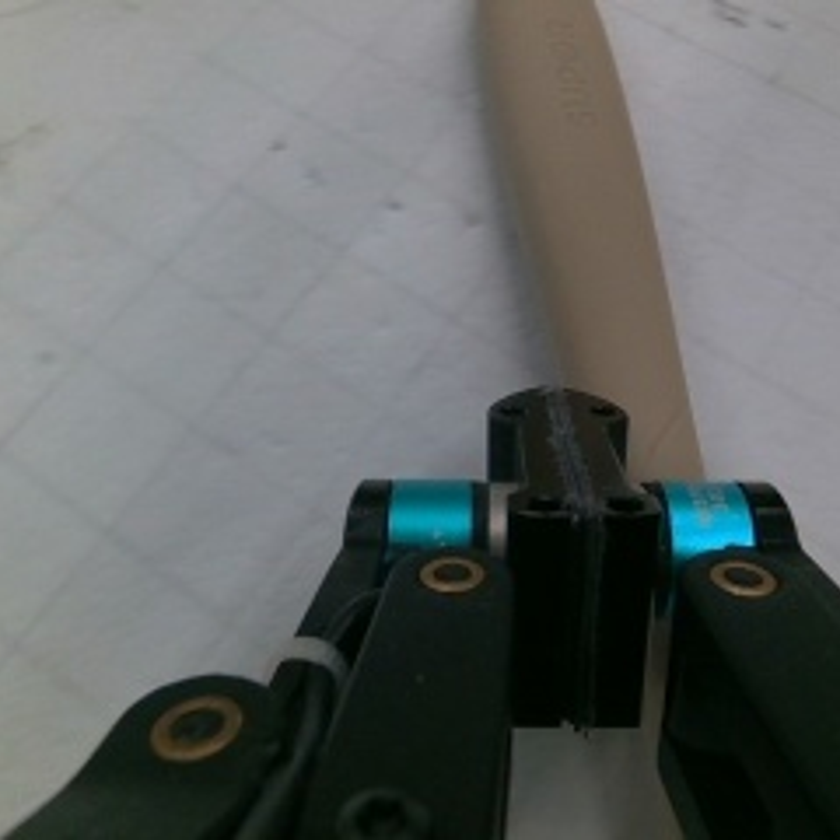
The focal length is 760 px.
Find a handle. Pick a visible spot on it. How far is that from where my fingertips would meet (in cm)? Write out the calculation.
Where the fingertips would meet: at (541, 469), depth ≈ 11.4 cm
Handle: at (582, 211), depth ≈ 11.5 cm
Ahead = object depth − fingertip depth = 11.5 − 11.4 = 0.1 cm
Right of the fingertips ≈ 0.6 cm
Down from the fingertips ≈ -3.9 cm
Total distance = √(ahead² + right² + down²) = √(0.1² + 0.6² + (-3.9)²) = 3.9 cm
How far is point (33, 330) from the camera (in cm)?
12.7
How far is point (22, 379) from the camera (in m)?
0.12
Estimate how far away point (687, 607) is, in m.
0.07
